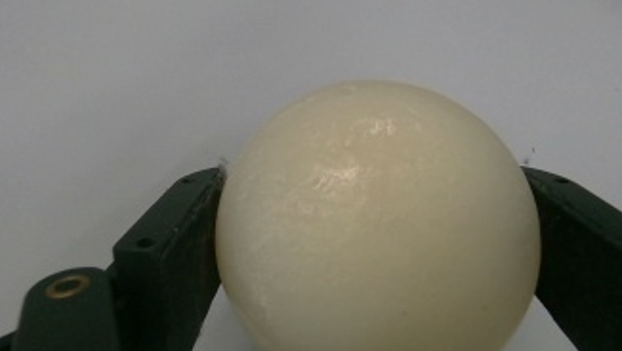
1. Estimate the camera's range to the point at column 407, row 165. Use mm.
74 millimetres
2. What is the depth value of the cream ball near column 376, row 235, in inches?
2.8 inches
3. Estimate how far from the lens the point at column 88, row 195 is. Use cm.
14.6 centimetres
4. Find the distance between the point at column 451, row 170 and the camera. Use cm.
7.4 centimetres
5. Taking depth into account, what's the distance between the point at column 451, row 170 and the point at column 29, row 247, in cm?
13.7 centimetres
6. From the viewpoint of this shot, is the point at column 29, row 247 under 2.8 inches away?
No
